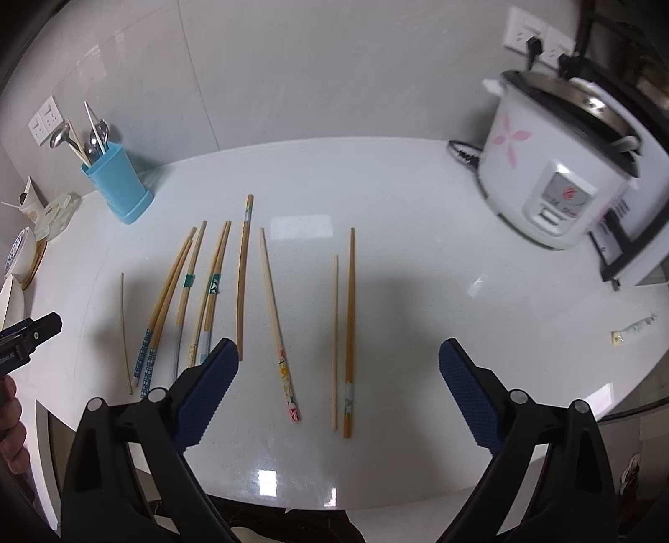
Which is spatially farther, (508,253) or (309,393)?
(508,253)

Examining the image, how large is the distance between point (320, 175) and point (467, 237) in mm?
239

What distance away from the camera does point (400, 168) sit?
39.2cm

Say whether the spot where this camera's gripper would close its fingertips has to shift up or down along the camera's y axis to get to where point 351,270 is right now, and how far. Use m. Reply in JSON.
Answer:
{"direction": "up", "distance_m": 0.039}

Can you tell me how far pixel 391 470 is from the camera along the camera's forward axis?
187 millimetres

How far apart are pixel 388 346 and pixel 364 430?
0.088 m

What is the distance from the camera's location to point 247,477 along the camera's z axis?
181 mm

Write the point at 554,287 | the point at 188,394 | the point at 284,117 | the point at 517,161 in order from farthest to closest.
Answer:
the point at 284,117
the point at 554,287
the point at 517,161
the point at 188,394

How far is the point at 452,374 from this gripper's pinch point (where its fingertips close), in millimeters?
57

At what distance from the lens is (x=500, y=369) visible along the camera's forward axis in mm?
231

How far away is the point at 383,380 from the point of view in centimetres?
23.4

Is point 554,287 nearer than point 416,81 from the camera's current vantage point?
Yes

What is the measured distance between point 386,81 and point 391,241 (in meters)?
0.278

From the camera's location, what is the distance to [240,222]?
33.8 cm

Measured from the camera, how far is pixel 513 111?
8.70 inches

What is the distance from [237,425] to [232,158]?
17.09 inches

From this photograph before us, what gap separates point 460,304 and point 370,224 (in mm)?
151

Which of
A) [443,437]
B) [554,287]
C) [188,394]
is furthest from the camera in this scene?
[554,287]

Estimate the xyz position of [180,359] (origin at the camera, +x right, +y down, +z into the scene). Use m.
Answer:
(-0.184, 0.100, 0.241)

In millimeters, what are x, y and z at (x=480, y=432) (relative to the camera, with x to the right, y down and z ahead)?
(47, 55, 66)

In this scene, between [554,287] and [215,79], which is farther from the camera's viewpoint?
[215,79]

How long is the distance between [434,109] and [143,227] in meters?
0.557

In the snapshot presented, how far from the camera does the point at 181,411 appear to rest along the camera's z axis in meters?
0.060

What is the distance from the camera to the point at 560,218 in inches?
9.24

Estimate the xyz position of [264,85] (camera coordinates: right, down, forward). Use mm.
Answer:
(-126, -309, 331)

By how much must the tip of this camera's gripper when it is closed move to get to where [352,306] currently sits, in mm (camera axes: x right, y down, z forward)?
(11, 1, 145)

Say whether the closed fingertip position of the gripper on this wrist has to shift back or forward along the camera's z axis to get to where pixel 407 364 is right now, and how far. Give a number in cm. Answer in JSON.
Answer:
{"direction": "forward", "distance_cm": 11.2}
